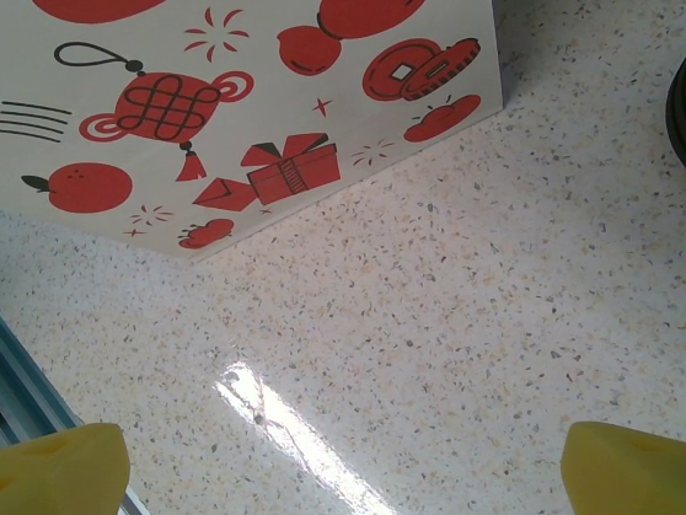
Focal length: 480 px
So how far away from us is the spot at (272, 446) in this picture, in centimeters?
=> 27.4 cm.
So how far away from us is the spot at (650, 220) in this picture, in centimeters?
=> 22.5 cm.
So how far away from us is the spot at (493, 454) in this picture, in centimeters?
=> 23.2 cm.
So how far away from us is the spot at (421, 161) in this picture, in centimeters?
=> 27.0 cm.
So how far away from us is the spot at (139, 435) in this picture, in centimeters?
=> 30.9 cm.
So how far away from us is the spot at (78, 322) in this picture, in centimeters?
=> 34.5 cm.
